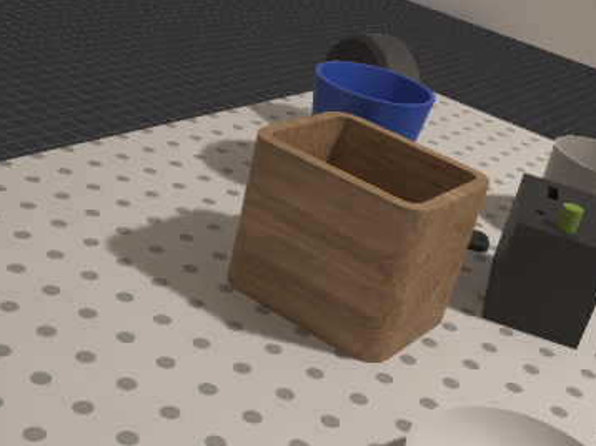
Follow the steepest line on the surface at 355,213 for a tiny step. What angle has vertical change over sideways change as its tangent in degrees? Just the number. 90
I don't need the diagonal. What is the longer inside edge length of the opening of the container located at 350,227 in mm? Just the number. 83
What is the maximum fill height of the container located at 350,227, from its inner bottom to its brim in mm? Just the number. 73
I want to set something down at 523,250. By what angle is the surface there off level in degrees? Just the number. 90
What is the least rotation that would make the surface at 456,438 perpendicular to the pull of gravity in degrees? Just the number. 44
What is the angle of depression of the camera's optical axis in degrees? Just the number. 25
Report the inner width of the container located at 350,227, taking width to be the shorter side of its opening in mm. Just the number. 67
